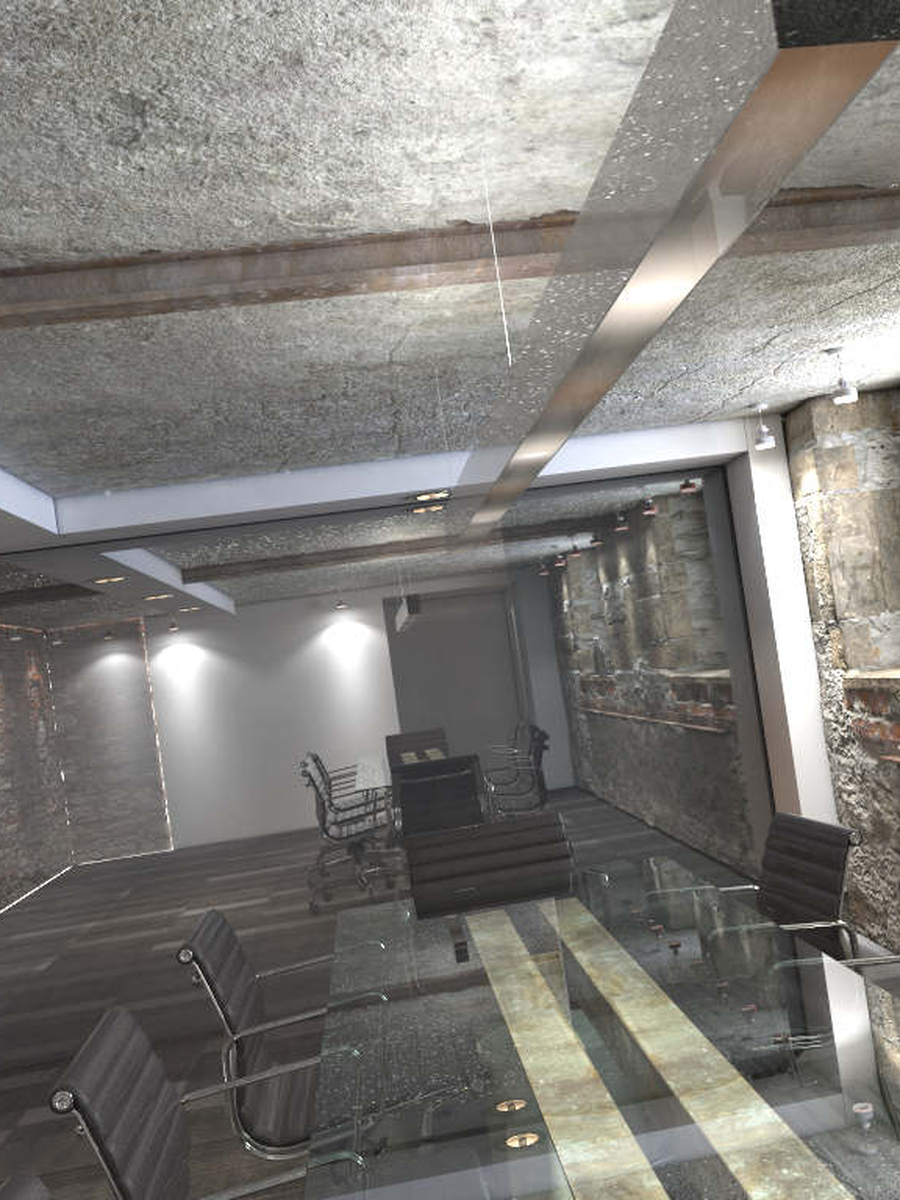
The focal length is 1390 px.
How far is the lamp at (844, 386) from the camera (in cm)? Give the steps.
Endpoints: (836, 345), (847, 404)
Actual size ≈ 19.2 cm
Size in pixels = √((847 − 836)² + (404 − 345)²) = 60 px
Distance from the camera = focal length × actual size ÷ size in pixels = 1390 × 19.2 ÷ 60 = 444.8 cm
